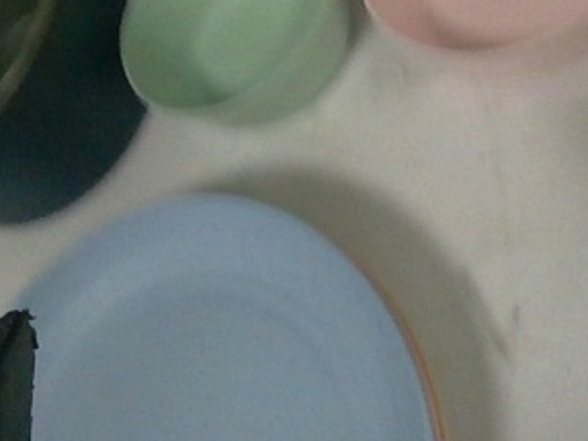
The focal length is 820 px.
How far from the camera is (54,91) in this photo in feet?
1.251

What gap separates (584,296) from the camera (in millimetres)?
304

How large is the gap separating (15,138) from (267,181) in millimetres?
120

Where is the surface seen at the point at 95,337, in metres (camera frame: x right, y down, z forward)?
(-0.095, 0.055, 0.394)

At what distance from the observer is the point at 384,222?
35.2 cm

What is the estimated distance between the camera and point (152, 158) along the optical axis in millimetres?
426

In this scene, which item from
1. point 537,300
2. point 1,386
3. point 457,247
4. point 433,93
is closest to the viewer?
point 1,386

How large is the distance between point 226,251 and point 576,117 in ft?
0.515

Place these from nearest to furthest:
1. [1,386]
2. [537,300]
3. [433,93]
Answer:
[1,386], [537,300], [433,93]

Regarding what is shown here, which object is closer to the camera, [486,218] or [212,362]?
[486,218]

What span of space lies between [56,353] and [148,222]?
85 mm

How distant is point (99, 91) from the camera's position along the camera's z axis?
0.406 meters

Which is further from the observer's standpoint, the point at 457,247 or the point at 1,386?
the point at 457,247

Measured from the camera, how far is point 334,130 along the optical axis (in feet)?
1.241

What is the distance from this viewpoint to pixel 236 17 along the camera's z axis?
422 millimetres

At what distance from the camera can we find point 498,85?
341 mm

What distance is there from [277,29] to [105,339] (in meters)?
0.173

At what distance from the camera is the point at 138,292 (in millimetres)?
387

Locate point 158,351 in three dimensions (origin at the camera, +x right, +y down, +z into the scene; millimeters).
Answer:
(-61, 59, 376)

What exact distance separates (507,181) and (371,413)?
0.346ft

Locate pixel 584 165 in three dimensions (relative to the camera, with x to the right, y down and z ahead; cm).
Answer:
(11.3, -2.2, 31.9)

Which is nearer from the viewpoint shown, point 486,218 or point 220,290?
point 486,218

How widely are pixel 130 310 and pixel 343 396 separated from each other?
11.7 cm
